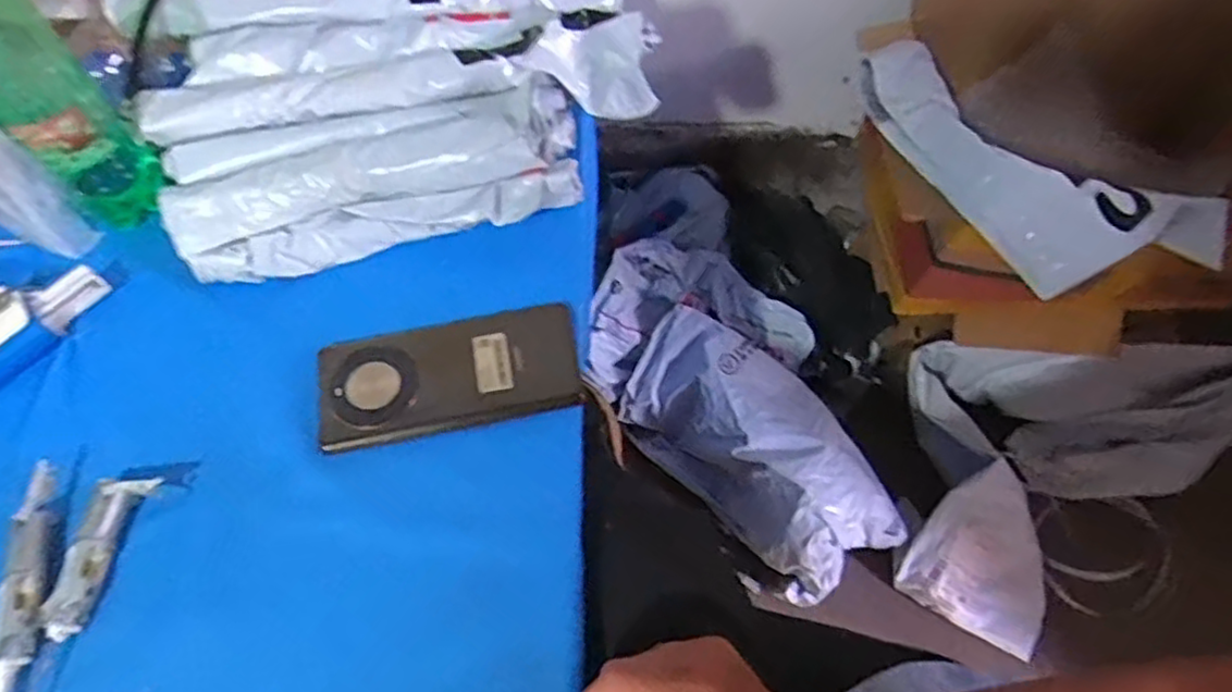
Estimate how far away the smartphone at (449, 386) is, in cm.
47.2
